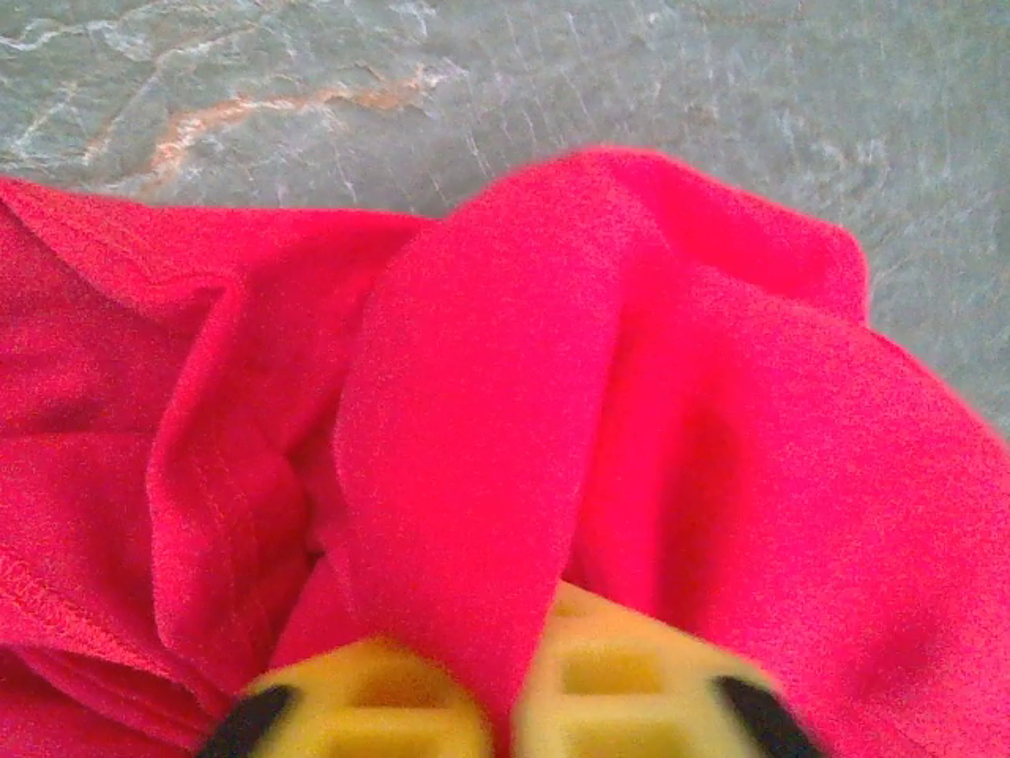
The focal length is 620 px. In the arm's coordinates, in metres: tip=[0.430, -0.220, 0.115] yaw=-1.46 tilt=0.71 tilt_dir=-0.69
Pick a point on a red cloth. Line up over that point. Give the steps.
Red cloth: pixel (300, 433)
Spot straight below the gripper: (345, 519)
Error right in the picture ≈ -0.010 m
Error up in the picture ≈ 0.023 m
Picture right, in the arm's axes = (cos(yaw), sin(yaw)) = (cos(-1.46), sin(-1.46)) = (0.111, -0.994)
Picture up, in the arm's axes = (-sin(yaw), cos(yaw)) = (0.994, 0.111)
Move = error right * picture right + error up * picture up = -0.010 * (0.111, -0.994) + 0.023 * (0.994, 0.111) = (0.022, 0.012) m
New position = tip + move = (0.430, -0.220) + (0.022, 0.012) = (0.452, -0.208) m
Distance to move = sqrt(0.022^2 + 0.012^2) = 0.025 m
Lined up to begin with (within 0.02 m)? 0.025 >= 0.02, so no
